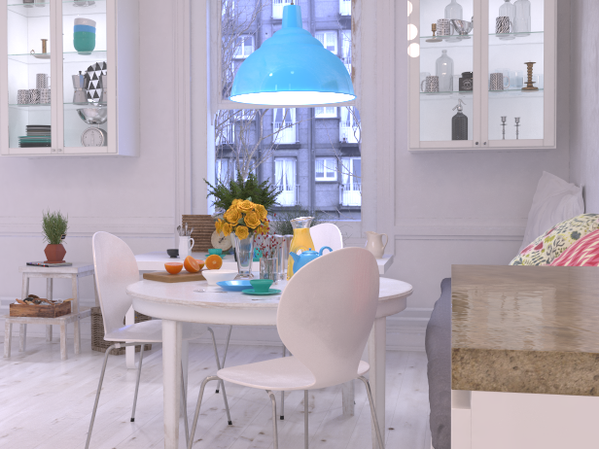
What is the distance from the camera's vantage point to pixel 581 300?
1.32 meters

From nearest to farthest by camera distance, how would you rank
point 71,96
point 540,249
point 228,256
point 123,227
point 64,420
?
1. point 540,249
2. point 64,420
3. point 228,256
4. point 71,96
5. point 123,227

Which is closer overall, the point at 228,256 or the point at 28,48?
the point at 228,256

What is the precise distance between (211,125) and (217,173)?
332 centimetres

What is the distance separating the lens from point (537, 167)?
532 centimetres

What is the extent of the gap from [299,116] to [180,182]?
135 inches

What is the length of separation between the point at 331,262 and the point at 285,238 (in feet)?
3.97

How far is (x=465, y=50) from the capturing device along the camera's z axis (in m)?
4.99

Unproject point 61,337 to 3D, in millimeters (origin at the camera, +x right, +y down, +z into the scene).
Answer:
(-1418, 676, 5083)

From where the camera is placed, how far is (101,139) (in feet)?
17.7

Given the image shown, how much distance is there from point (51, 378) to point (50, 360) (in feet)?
1.70

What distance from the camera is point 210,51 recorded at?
5.78 m

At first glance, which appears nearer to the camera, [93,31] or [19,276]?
[93,31]

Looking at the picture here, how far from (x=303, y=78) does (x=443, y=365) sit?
1449 mm

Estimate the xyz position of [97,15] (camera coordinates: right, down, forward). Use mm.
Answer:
(-1270, -1320, 5351)

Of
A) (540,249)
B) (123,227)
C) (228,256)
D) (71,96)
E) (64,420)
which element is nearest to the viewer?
(540,249)

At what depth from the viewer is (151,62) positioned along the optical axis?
225 inches

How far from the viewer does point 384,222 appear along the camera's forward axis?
5.49 m

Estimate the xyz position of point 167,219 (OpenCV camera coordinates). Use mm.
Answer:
(-883, -36, 5737)

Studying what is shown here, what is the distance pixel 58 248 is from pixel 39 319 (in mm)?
491

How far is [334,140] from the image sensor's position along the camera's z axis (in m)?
8.89

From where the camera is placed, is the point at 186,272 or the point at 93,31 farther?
the point at 93,31

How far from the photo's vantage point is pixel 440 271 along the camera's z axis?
5.45 meters
